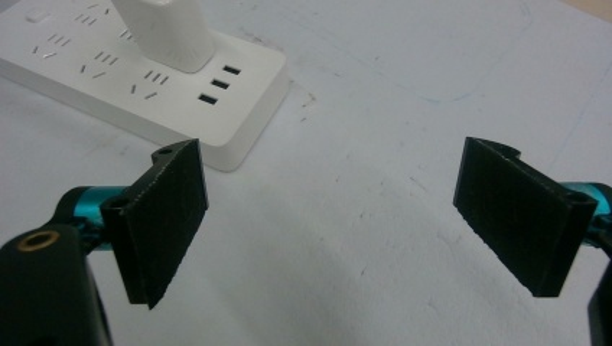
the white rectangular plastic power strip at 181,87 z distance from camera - 198 millimeters
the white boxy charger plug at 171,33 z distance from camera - 183 millimeters
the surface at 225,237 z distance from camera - 181 millimeters
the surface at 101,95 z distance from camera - 194 millimeters
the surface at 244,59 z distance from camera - 211 millimeters
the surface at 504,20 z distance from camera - 284 millimeters
